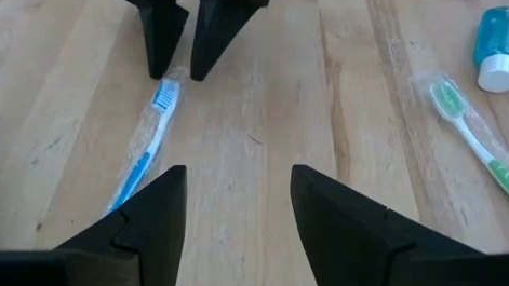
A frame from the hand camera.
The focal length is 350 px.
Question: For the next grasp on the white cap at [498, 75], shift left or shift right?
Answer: right

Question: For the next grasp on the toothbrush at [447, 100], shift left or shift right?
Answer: right

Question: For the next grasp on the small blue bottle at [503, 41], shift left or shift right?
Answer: right

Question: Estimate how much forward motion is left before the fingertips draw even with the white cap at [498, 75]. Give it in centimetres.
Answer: 15.7

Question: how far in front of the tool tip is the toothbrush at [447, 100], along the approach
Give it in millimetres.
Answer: 138

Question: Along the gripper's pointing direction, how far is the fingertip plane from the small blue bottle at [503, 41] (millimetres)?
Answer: 180

